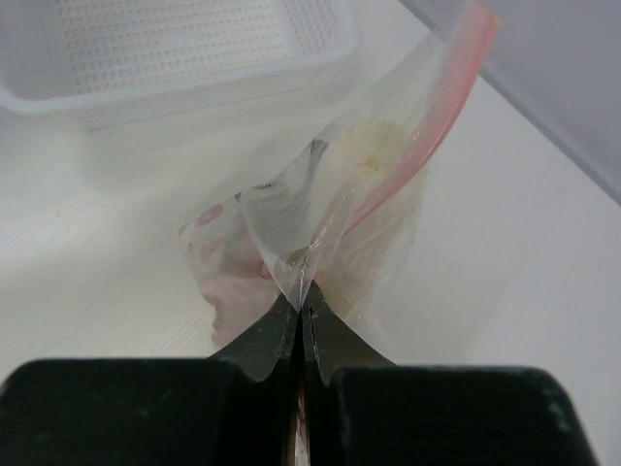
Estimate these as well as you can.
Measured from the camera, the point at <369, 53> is 52.6 centimetres away.
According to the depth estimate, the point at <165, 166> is 43.1 centimetres from the camera.
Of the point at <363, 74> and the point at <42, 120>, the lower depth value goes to the point at <42, 120>.
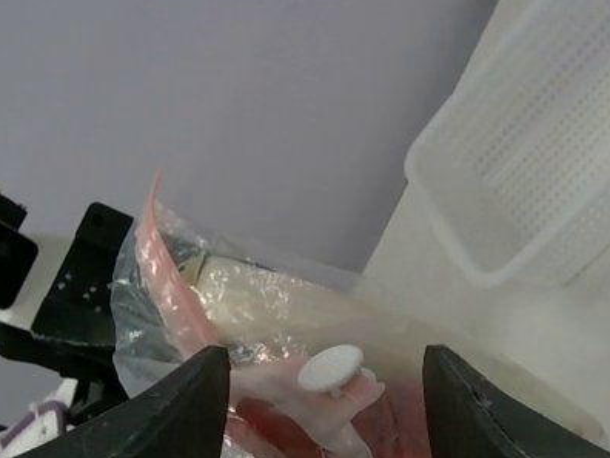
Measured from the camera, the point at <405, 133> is 95.9 centimetres away.
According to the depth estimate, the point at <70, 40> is 75.1 centimetres from the camera.
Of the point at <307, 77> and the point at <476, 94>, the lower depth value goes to the point at <476, 94>.
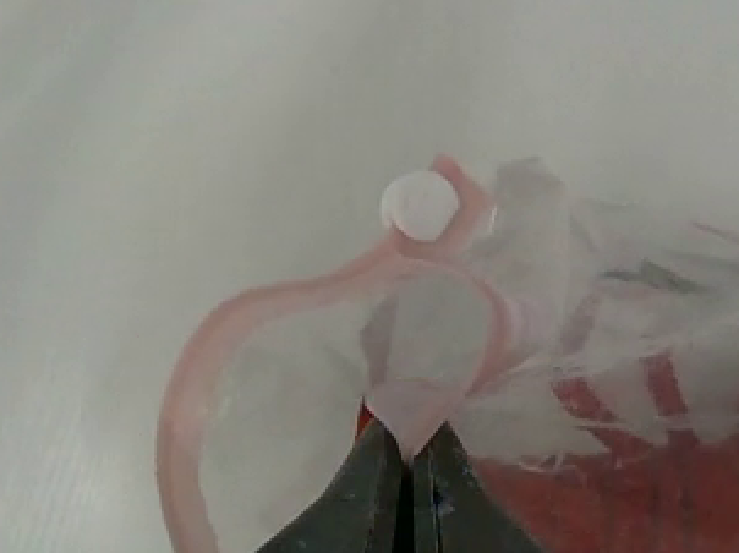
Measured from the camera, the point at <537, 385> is 34.4 centimetres away.
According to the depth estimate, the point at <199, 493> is 38.6 centimetres from the camera.
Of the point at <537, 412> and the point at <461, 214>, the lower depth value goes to the point at <537, 412>.
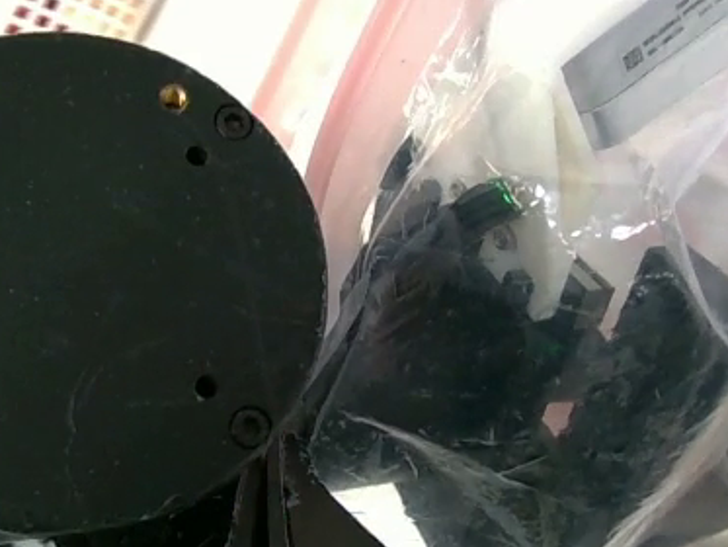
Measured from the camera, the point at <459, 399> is 17.8 centimetres away.
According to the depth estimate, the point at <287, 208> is 11.5 centimetres from the camera.
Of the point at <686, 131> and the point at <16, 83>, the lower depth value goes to the point at <16, 83>.
